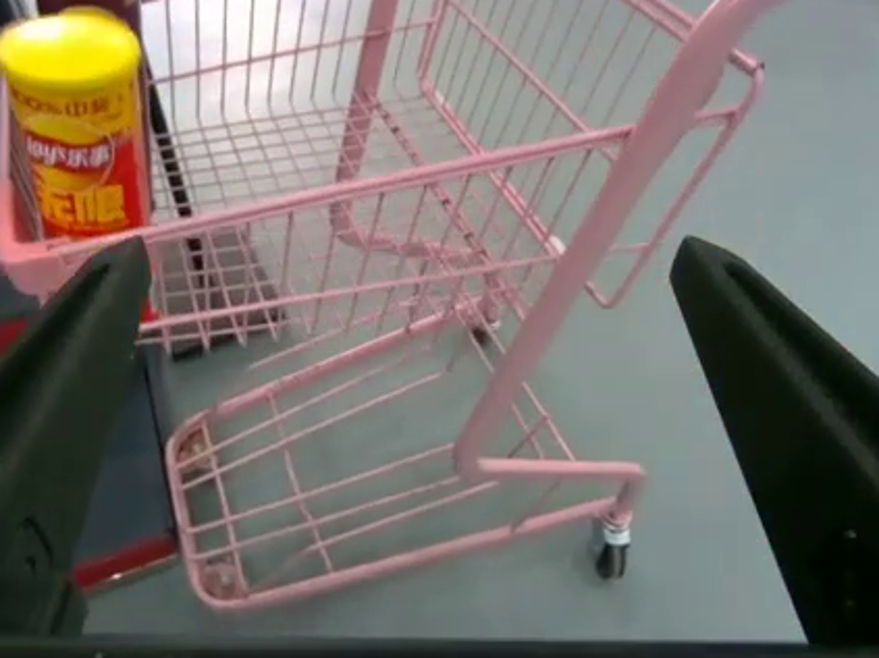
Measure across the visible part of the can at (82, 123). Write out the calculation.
Physical size: about 6.0 cm
Opposite edges: (24, 138), (139, 109)
Size in the image = sqrt((139 - 24)^2 + (138 - 109)^2) = 119 px
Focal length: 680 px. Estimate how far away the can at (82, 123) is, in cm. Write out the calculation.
Distance = focal length * physical size / size in the image = 680 * 6.0 / 119 = 34.3 cm
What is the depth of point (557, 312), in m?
0.51
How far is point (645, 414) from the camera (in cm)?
112.7
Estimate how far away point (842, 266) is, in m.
1.39
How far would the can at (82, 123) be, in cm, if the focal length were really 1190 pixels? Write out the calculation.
Distance = focal length * physical size / size in the image = 1190 * 6.0 / 119 = 60.0 cm
